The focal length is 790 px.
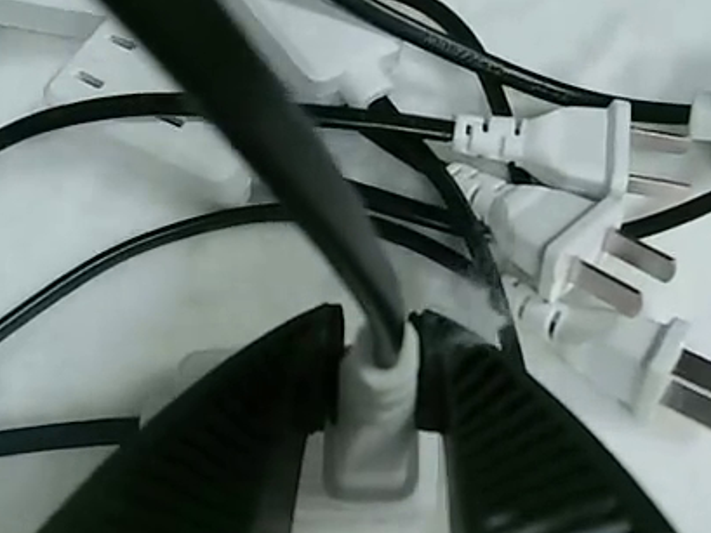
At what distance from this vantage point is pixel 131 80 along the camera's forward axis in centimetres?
18.1

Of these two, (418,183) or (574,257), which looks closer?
(574,257)

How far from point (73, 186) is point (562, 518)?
0.475 feet

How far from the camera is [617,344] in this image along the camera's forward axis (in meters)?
0.149

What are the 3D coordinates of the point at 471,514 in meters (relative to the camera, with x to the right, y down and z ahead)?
(0.013, 0.028, 0.091)

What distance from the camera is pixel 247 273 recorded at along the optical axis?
0.587 ft

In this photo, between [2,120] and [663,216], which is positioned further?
[2,120]

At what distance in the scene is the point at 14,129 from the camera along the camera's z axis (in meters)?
0.187

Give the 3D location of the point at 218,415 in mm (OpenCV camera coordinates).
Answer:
(-18, 20, 109)

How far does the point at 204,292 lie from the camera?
7.00 inches

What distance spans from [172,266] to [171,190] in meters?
0.020

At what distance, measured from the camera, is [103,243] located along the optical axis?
0.605 ft

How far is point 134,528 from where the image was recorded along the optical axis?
8.6 cm

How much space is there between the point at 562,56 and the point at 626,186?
1.63 inches

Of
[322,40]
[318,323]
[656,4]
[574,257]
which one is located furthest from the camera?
[656,4]

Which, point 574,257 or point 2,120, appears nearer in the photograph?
point 574,257

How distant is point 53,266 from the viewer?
0.183 meters

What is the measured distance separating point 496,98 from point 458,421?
3.93 inches

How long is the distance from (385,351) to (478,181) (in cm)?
7.1

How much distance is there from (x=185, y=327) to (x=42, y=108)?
0.066 m

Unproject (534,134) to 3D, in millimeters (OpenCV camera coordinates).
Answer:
(40, -29, 172)

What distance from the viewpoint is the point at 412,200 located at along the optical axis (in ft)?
0.584

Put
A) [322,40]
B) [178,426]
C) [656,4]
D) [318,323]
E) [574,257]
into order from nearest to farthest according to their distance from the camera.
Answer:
[178,426] < [318,323] < [574,257] < [322,40] < [656,4]
